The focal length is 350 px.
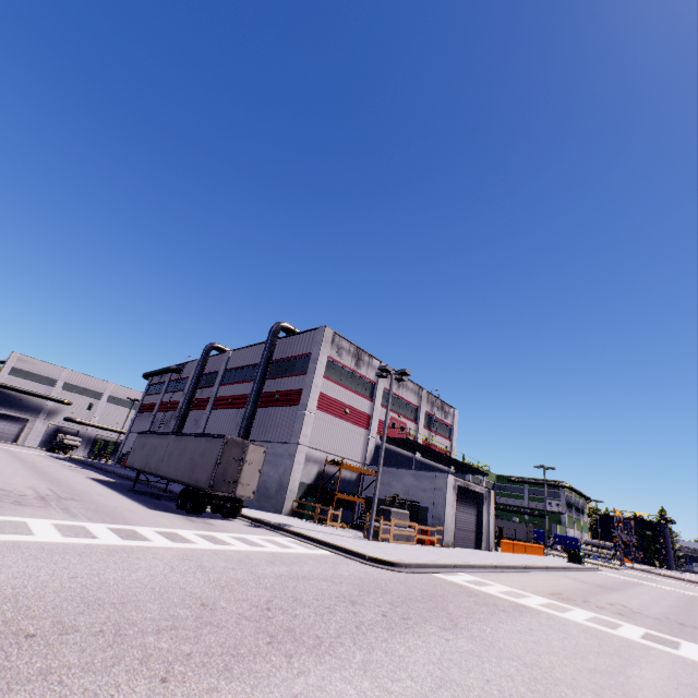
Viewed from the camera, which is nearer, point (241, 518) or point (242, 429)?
point (241, 518)

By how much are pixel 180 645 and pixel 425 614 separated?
19.6ft

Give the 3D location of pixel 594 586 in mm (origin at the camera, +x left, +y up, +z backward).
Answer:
(-15261, -14719, -21656)

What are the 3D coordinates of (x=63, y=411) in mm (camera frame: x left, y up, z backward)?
(55262, -12151, -67625)

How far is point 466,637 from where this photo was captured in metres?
7.23

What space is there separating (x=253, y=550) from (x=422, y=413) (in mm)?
29922

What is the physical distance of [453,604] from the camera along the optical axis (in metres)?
9.77

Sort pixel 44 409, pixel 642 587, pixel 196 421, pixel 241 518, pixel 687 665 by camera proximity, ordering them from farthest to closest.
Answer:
pixel 44 409 > pixel 196 421 > pixel 642 587 > pixel 241 518 > pixel 687 665

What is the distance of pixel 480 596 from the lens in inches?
461

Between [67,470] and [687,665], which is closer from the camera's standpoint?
[687,665]

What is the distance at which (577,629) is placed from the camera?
9758mm

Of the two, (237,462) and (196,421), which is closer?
(237,462)

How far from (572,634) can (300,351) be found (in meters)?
25.4

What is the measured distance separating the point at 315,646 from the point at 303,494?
72.0 feet

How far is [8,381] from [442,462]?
75.6 meters

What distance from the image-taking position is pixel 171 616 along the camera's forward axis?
17.8ft

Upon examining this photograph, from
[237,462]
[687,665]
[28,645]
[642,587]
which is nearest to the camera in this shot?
[28,645]

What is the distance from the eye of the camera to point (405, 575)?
41.7ft

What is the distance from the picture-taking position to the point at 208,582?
7.42 m

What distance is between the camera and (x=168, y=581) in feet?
22.9

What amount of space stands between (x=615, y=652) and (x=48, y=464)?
1640 inches

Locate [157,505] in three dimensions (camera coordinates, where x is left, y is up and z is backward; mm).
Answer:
(10060, -8226, -18344)

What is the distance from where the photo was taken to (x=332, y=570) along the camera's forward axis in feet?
36.1
